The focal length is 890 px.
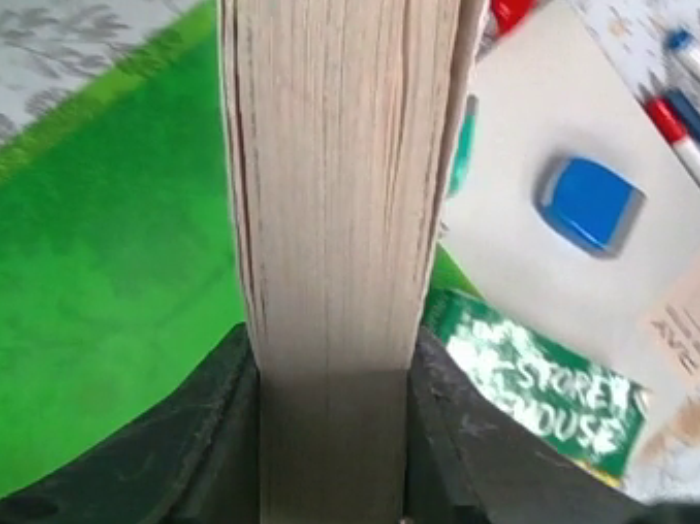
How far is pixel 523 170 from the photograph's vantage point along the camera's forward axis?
1.677 feet

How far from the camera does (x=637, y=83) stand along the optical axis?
0.542m

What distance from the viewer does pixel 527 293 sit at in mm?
504

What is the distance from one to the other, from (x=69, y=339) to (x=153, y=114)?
11.6 cm

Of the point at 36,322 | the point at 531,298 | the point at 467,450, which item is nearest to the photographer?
the point at 467,450

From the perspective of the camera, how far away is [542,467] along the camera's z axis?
8.6cm

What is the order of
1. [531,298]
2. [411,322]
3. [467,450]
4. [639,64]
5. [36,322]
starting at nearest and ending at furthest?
[467,450], [411,322], [36,322], [531,298], [639,64]

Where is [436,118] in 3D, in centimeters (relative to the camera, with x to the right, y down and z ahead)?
(1.0, -1.7, 10.5)

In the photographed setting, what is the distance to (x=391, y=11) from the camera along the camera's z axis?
100 mm

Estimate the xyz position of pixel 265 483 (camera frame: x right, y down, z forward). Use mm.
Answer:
(-12, 32, 129)

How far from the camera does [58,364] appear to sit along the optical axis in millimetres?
419

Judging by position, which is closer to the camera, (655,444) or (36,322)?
(36,322)

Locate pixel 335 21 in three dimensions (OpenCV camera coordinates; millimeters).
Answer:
(-2, -28, 101)

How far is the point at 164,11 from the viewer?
0.440m

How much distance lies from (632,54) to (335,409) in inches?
18.79

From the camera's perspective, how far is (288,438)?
0.411 ft

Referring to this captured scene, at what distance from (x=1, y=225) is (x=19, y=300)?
0.036 metres

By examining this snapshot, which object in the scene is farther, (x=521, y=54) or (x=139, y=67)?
(x=521, y=54)

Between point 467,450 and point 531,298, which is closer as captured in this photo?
point 467,450

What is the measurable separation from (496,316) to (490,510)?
0.388 meters

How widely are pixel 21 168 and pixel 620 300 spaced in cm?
33.8

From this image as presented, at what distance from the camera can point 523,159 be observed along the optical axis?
511 millimetres

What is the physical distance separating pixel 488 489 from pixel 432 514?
0.049 ft
